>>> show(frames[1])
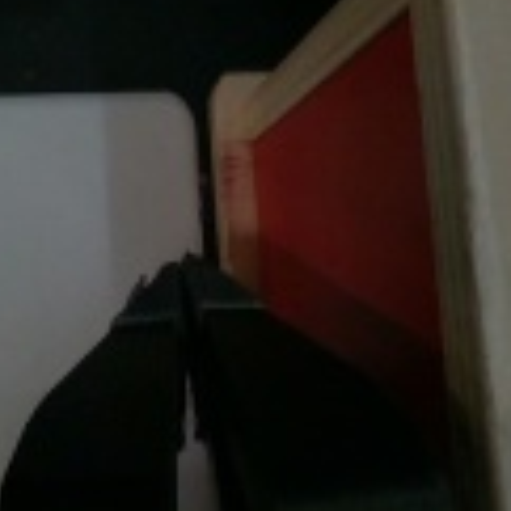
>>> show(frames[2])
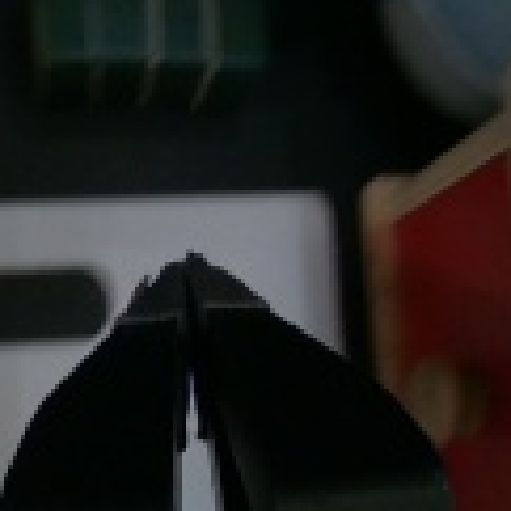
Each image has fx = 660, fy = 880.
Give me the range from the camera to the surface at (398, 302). Around 29.1 cm.
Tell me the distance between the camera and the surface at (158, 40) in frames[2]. Somewhere near 25.4 cm.
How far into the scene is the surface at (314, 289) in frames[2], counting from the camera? Depth: 29.5 cm.
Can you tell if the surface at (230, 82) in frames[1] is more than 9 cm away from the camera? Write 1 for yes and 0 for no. 1
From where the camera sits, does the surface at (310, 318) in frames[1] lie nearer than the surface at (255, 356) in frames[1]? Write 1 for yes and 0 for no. 0
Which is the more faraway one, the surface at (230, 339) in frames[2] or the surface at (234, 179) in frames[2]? That would be the surface at (234, 179) in frames[2].
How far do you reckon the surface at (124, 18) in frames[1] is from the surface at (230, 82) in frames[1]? Looks like 3.6 cm.
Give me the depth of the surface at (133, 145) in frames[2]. 27.9 cm from the camera.
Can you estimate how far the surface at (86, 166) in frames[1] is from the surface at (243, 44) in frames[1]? They're about 6.0 cm apart.
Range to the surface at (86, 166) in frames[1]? Close to 18.9 cm.
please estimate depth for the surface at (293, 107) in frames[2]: The depth is 30.4 cm.
